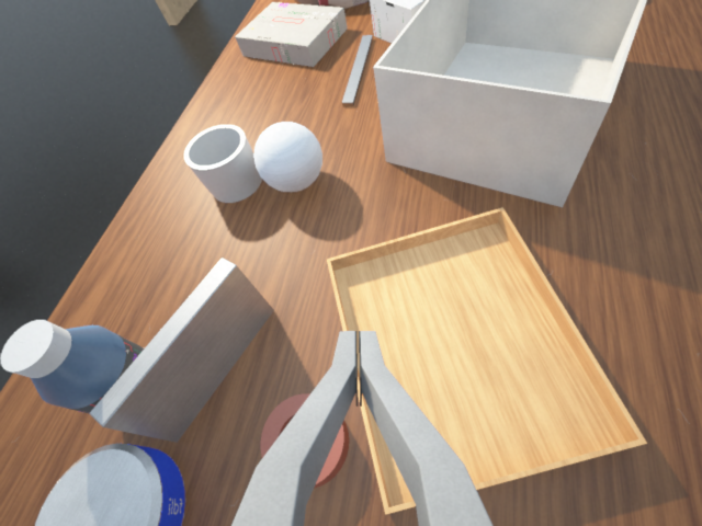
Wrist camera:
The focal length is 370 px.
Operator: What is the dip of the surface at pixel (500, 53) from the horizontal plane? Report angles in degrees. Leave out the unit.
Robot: 0
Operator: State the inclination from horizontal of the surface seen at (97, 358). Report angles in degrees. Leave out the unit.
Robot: 61
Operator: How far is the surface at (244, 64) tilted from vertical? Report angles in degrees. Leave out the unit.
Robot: 90
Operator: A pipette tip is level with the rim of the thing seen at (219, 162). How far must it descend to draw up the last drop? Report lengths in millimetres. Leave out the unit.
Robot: 43
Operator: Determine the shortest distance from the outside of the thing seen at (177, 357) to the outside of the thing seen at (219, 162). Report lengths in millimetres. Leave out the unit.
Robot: 129
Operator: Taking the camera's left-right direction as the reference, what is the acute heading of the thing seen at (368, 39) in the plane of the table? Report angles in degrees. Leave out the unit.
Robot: 79
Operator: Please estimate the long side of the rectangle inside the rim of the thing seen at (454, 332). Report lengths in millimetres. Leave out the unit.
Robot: 178
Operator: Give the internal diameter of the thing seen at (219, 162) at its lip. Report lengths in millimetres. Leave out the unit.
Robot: 55
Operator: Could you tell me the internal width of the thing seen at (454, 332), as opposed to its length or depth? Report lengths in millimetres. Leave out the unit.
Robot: 148
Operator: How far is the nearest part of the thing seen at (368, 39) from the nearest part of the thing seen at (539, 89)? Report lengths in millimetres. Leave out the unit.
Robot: 79
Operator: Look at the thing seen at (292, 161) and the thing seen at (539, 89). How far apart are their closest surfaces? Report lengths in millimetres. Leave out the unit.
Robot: 61
